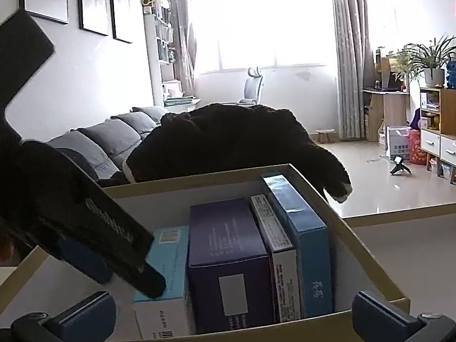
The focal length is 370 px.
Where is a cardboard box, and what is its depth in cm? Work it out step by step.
Position in the image: (229, 271)
Edges: (188, 270), (269, 260)
Apparent size = √((269 − 188)² + (270 − 260)²) = 82 px
Actual size ≈ 6.3 cm
Distance from the camera = focal length × actual size / apparent size = 370 × 6.3 / 82 = 28.4 cm
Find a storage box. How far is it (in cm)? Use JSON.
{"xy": [280, 249], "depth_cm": 27.5}
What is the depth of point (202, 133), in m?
0.938
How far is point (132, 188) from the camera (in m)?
0.405
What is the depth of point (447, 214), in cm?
41.5
